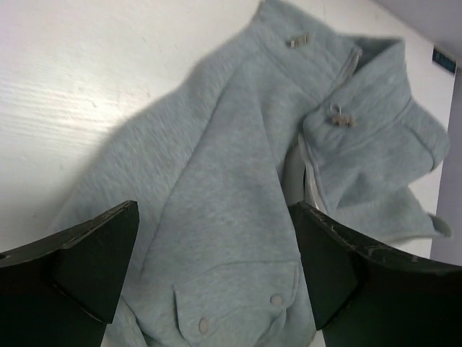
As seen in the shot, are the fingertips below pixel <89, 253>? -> no
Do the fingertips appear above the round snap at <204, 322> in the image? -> yes
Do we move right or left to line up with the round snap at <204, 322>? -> left
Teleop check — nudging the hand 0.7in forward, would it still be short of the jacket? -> yes
